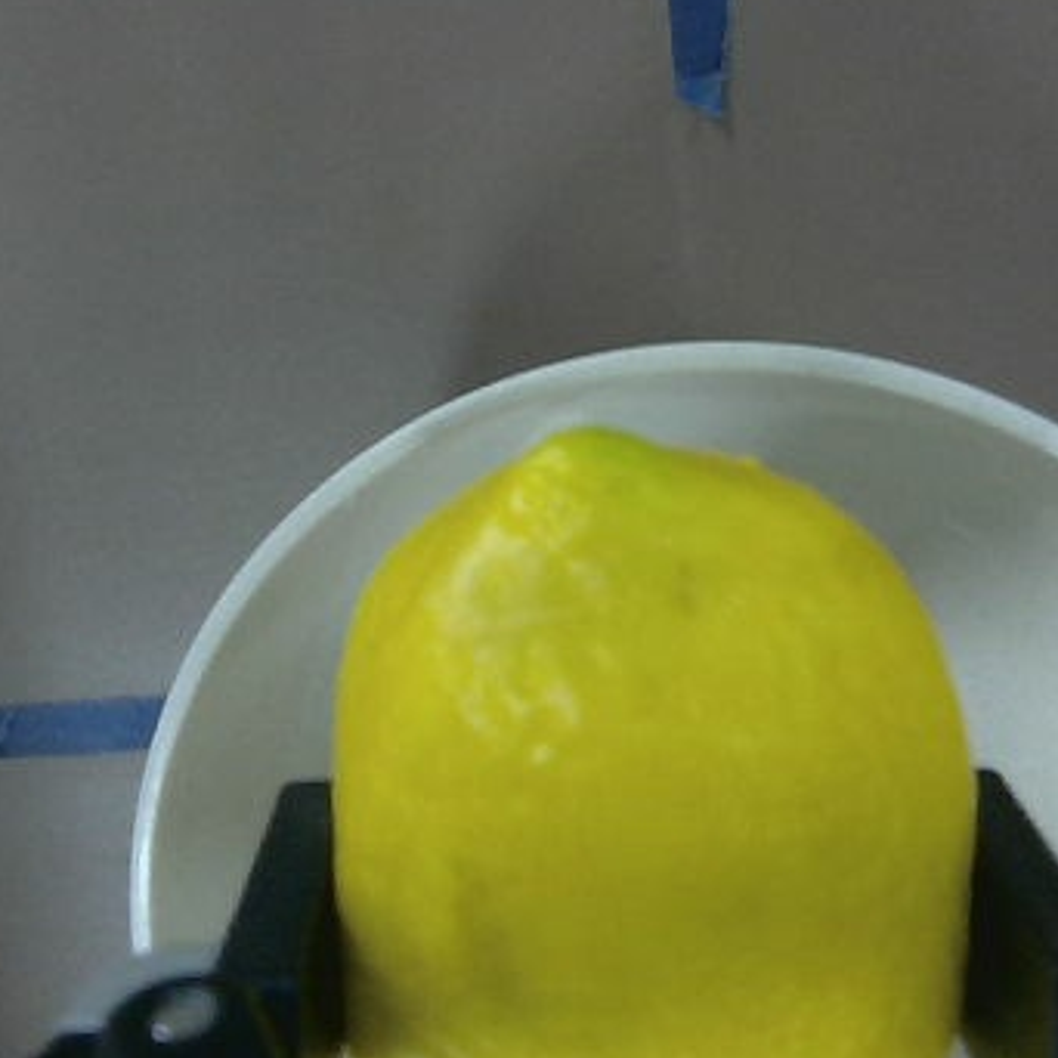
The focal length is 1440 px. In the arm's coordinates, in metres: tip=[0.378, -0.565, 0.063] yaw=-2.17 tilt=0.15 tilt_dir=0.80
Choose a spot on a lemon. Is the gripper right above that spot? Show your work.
Lemon: at (657, 793)
Spot straight below the gripper: (635, 849)
Gap right in the image ≈ 0.006 m
Gap up in the image ≈ 0.022 m
Image right, in the arm's axes = (cos(yaw), sin(yaw)) = (cos(-2.17), sin(-2.17)) = (-0.564, -0.826)
Image up, in the arm's axes = (-sin(yaw), cos(yaw)) = (0.826, -0.564)
Move = gap right × image right + gap up × image up = 0.006 × (-0.564, -0.826) + 0.022 × (0.826, -0.564) = (0.015, -0.017) m
Goal = tip + move = (0.378, -0.565) + (0.015, -0.017) = (0.393, -0.582) m
Distance to move = √(0.015² + (-0.017)²) = 0.023 m
Lined up (within 0.02 m)? 0.023 ≥ 0.02, so no
